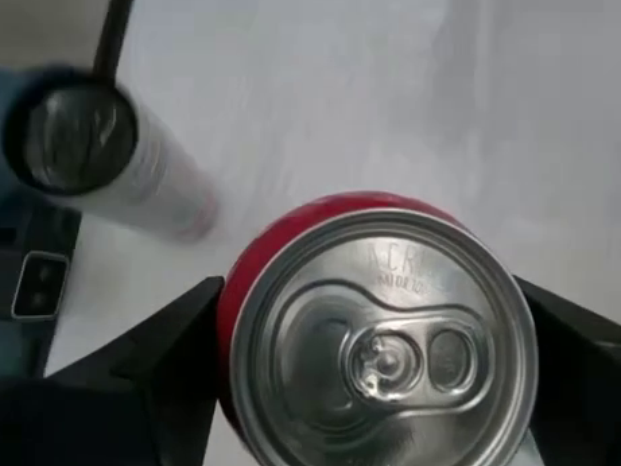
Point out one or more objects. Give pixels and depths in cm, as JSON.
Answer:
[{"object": "red can", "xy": [377, 348], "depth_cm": 8.3}]

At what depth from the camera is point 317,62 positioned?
0.360 meters

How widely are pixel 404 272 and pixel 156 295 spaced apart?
28.1 cm

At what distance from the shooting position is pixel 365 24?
36.6 cm

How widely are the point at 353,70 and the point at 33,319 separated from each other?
0.300 m

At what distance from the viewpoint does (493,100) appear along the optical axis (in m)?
0.355

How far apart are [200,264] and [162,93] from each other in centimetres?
14.2

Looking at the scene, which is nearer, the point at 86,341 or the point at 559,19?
the point at 86,341

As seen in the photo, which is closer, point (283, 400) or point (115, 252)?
point (283, 400)

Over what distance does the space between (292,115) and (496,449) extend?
0.307 m

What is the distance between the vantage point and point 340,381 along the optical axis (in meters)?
0.082

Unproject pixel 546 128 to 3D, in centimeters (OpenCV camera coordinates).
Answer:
(19.3, -8.5, 35.1)

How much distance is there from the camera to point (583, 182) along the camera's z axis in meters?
0.344

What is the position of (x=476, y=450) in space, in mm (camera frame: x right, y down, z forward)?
(31, 41, 81)

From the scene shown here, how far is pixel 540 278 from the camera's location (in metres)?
0.333

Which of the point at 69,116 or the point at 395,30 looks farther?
the point at 395,30

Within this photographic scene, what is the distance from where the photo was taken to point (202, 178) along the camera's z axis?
12.10 inches

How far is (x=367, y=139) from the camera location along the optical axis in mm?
349
